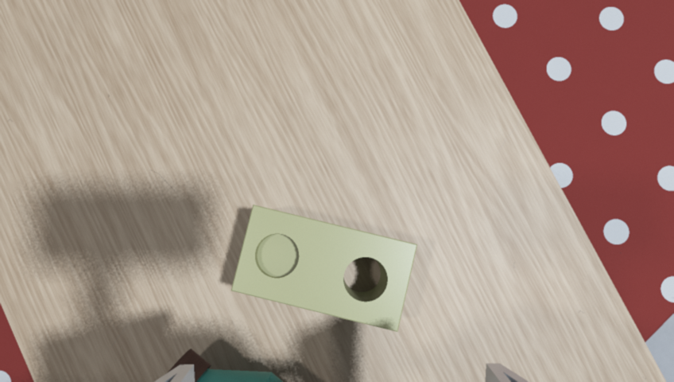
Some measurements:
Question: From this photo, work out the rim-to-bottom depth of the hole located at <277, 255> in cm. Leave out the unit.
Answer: 0.6

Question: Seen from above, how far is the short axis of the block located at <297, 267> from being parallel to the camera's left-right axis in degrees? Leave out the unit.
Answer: 72

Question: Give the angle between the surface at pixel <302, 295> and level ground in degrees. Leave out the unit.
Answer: 0

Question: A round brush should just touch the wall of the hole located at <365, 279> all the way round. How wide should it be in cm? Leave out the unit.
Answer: 2.1

